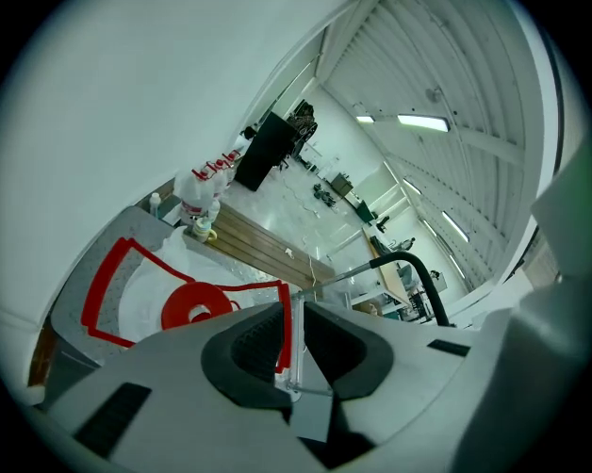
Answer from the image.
distance from camera to the jug located at x=193, y=192? (Unit: centimetres)
Answer: around 86 centimeters
Compute the depth of the spot at pixel x=353, y=134 in camera coordinates. (Unit: centimetres)
Answer: around 439 centimeters
camera to the spot at pixel x=268, y=268 distance pls
(Unit: centimetres)
Answer: around 130 centimeters
